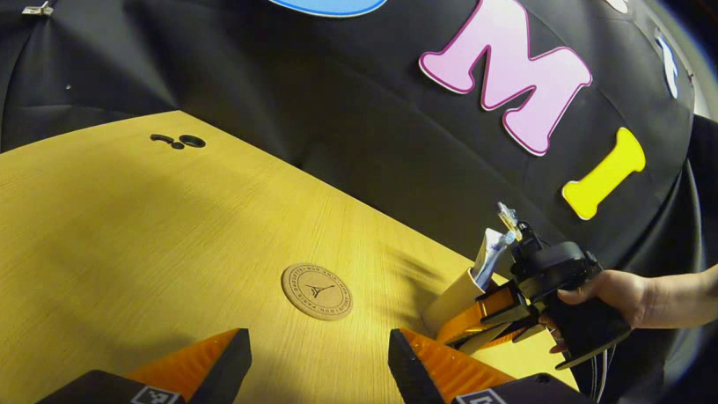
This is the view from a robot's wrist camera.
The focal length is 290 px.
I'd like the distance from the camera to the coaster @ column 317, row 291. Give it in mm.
The coaster @ column 317, row 291 sits about 308 millimetres away.
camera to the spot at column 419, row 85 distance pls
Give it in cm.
It's about 50.0 centimetres away.
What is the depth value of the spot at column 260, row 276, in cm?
Around 28.3 centimetres.
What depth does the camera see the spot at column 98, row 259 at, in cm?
The spot at column 98, row 259 sits about 16.7 centimetres away.
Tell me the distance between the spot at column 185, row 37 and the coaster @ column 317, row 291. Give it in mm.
It comes to 623 millimetres.
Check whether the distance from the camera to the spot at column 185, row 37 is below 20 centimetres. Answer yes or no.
No.
